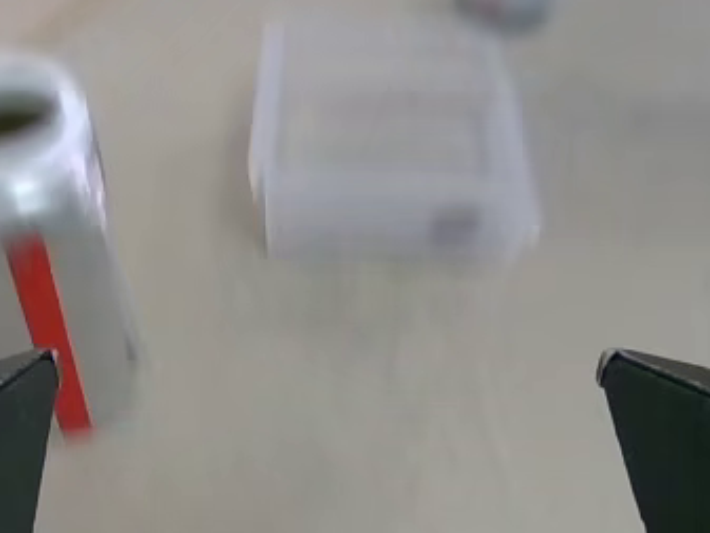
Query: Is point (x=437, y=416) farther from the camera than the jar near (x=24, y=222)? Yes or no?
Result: Yes
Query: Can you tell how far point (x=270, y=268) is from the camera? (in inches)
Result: 12.4 in
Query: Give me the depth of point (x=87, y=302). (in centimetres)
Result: 21.9 cm
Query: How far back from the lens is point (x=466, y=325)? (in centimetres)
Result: 30.5 cm
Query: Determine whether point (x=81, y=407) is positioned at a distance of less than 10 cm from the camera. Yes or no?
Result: No
